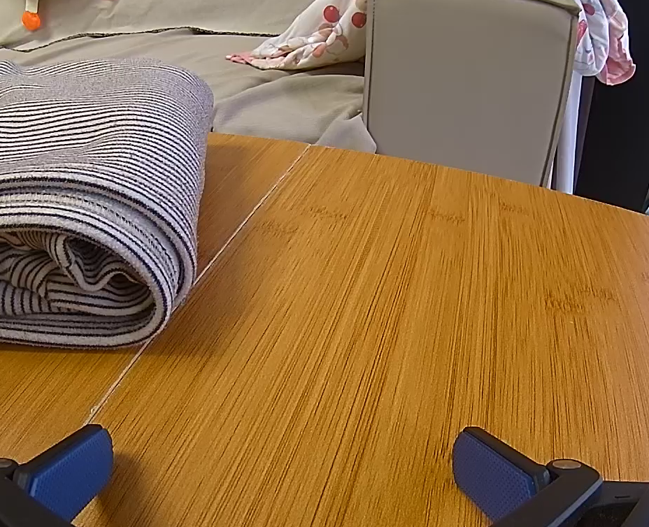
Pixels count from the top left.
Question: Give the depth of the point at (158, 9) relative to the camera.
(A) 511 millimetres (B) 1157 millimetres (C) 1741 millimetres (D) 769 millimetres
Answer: B

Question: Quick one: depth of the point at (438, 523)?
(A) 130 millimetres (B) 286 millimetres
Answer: A

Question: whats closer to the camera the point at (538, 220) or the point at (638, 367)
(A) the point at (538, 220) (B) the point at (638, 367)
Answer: B

